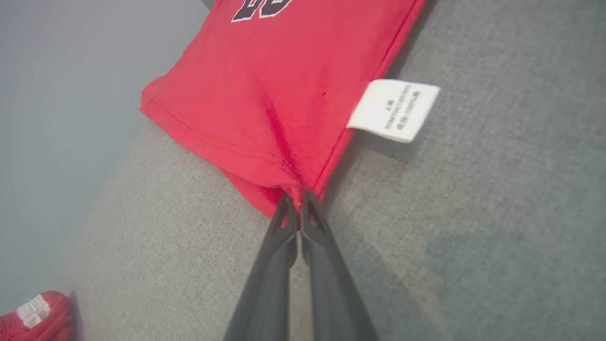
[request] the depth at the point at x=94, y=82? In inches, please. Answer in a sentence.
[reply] Along the camera's viewing axis, the point at x=94, y=82 is 17.3 in out.
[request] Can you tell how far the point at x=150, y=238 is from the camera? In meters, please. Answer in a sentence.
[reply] Along the camera's viewing axis, the point at x=150, y=238 is 0.185 m out.
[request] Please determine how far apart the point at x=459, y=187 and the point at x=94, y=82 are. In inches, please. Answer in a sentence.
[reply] The point at x=459, y=187 and the point at x=94, y=82 sit about 24.3 in from each other.
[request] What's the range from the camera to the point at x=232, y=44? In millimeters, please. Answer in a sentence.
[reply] From the lens, the point at x=232, y=44 is about 205 mm away.
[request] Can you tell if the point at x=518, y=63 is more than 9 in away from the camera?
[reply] No.
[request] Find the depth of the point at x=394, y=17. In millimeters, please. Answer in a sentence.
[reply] From the lens, the point at x=394, y=17 is about 127 mm away.
